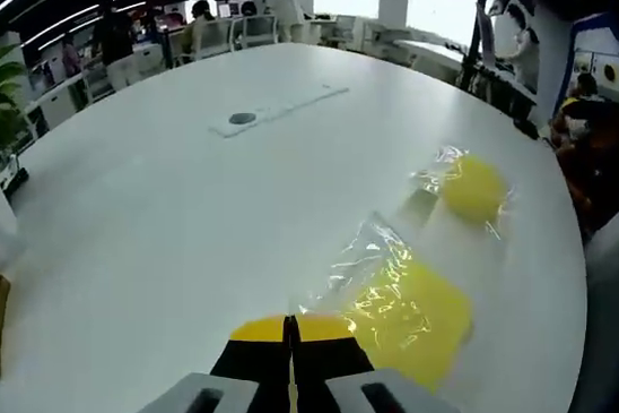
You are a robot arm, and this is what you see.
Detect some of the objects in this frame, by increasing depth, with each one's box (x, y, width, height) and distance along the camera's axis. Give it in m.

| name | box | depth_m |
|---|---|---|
| yellow sponge in plastic | [342, 252, 130, 138] | 0.134 |
| yellow round object | [441, 155, 66, 69] | 0.184 |
| office chair | [193, 19, 40, 41] | 1.934 |
| office chair | [241, 16, 36, 33] | 2.444 |
| office chair | [326, 15, 30, 33] | 3.663 |

